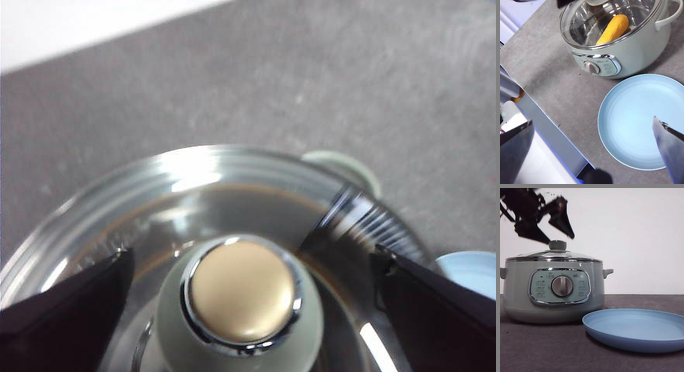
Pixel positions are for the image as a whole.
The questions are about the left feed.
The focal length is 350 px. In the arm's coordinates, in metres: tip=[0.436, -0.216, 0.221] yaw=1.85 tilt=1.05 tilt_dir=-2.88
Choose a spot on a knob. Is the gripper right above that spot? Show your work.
Knob: at (242, 298)
Going straight down, the gripper lands at: (252, 271)
Error right in the picture ≈ -0.004 m
Error up in the picture ≈ -0.011 m
Picture right, in the arm's axes = (cos(yaw), sin(yaw)) = (cos(1.85), sin(1.85)) = (-0.276, 0.961)
Picture up, in the arm's axes = (-sin(yaw), cos(yaw)) = (-0.961, -0.276)
Move = error right × picture right + error up × picture up = -0.004 × (-0.276, 0.961) + (-0.011) × (-0.961, -0.276) = (0.012, -0.001) m
Target = tip + move = (0.436, -0.216) + (0.012, -0.001) = (0.448, -0.217) m
Distance to move = √(0.012² + (-0.001)²) = 0.012 m
Lined up (within 0.02 m)? 0.012 < 0.02, so yes
